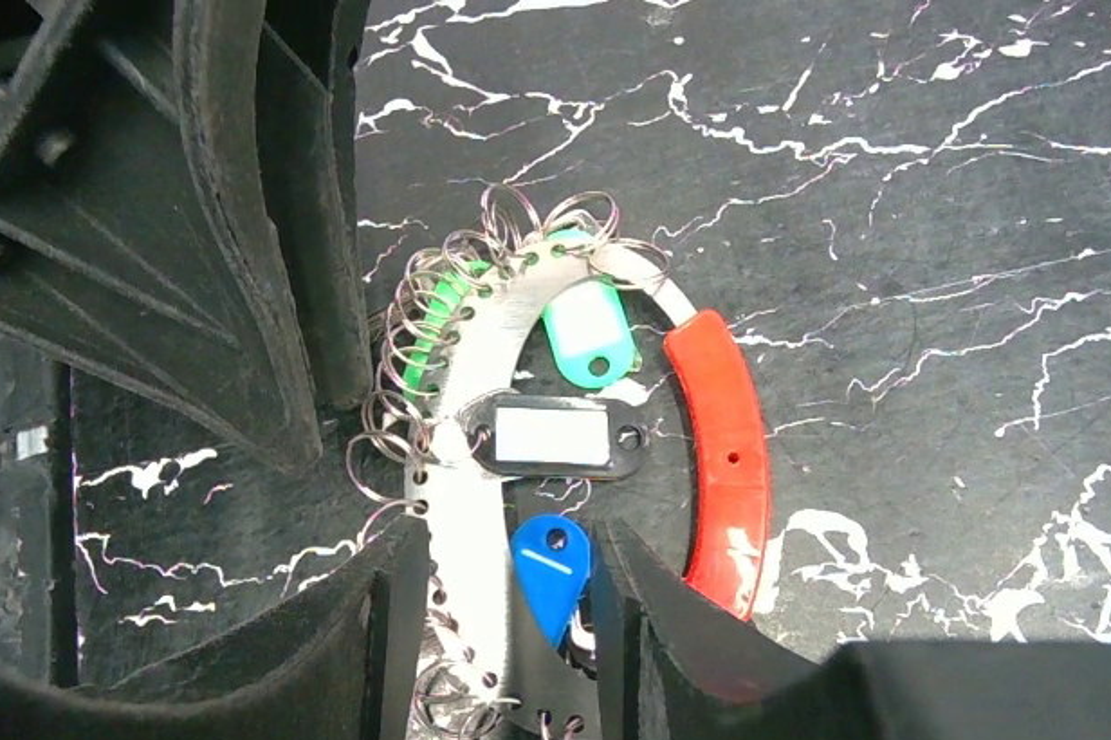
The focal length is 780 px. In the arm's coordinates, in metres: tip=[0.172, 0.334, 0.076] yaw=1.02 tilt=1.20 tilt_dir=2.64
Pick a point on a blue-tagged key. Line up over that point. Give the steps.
Blue-tagged key: pixel (552, 551)
Where the gripper would land: (537, 574)
Offset right in the picture: about 0.004 m
Offset up in the picture: about 0.006 m
Picture right, in the arm's axes = (cos(yaw), sin(yaw)) = (cos(1.02), sin(1.02)) = (0.523, 0.852)
Picture up, in the arm's axes = (-sin(yaw), cos(yaw)) = (-0.852, 0.523)
Move = offset right * picture right + offset up * picture up = 0.004 * (0.523, 0.852) + 0.006 * (-0.852, 0.523) = (-0.003, 0.007) m
Target = tip + move = (0.172, 0.334) + (-0.003, 0.007) = (0.169, 0.341) m
Length of the move = sqrt((-0.003)^2 + 0.007^2) = 0.008 m
Lined up already (within 0.02 m)? 0.008 < 0.02, so yes
